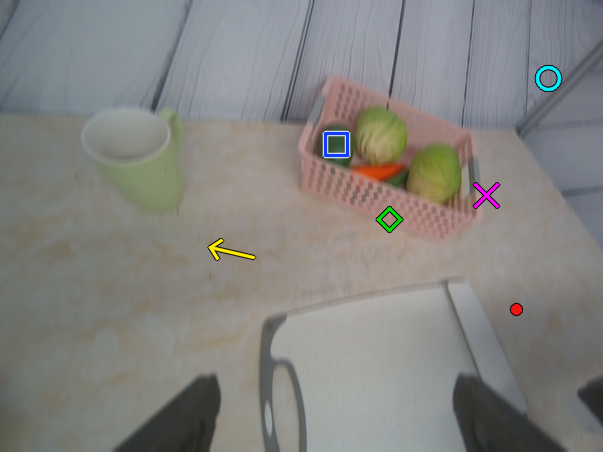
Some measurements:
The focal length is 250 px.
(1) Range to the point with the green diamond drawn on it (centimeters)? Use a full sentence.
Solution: In camera coordinates, the point with the green diamond drawn on it has a depth of 40 centimeters.
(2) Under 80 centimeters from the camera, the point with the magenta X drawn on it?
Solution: yes
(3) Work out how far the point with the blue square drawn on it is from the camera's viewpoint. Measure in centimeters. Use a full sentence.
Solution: The estimated depth of the point with the blue square drawn on it from the camera is 40 centimeters.
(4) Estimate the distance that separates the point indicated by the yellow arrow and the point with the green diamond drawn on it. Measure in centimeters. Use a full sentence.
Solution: The actual distance between the point indicated by the yellow arrow and the point with the green diamond drawn on it is close to 27 centimeters.
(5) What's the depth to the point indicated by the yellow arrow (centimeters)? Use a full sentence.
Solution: Relative to the camera, the point indicated by the yellow arrow sits at a depth of 35 centimeters.
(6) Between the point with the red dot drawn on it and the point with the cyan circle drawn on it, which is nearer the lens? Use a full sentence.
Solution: Of the point with the cyan circle drawn on it and the point with the red dot drawn on it, the camera is closer to the point with the red dot drawn on it.
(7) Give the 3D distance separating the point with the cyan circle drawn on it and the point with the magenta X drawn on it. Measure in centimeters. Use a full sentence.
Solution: Going straight from the point with the cyan circle drawn on it to the point with the magenta X drawn on it covers 32 centimeters.
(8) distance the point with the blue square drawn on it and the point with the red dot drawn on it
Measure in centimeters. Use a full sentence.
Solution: Measured in 3D, the distance from the point with the blue square drawn on it to the point with the red dot drawn on it is 39 centimeters.
